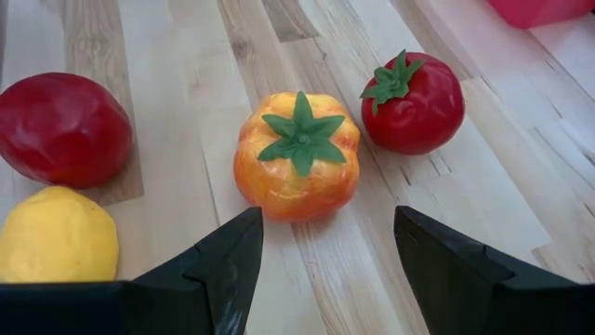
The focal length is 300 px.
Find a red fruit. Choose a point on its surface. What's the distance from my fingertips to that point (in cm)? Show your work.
Where the fingertips would meet: at (332, 223), depth ~ 10.9 cm
Red fruit: at (414, 92), depth ~ 18.6 cm
Ahead = object depth - fingertip depth = 18.6 - 10.9 = 7.7 cm
Right of the fingertips ~ 5.8 cm
Down from the fingertips ~ -6.8 cm
Total distance = sqrt(ahead**2 + right**2 + down**2) = sqrt(7.7**2 + 5.8**2 + (-6.8)**2) = 11.8 cm
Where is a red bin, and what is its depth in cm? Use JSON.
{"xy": [525, 14], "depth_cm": 30.4}
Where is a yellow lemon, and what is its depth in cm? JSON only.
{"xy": [59, 240], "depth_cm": 14.9}
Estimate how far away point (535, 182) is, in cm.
23.7
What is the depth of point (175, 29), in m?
0.277
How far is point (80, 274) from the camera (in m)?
0.150
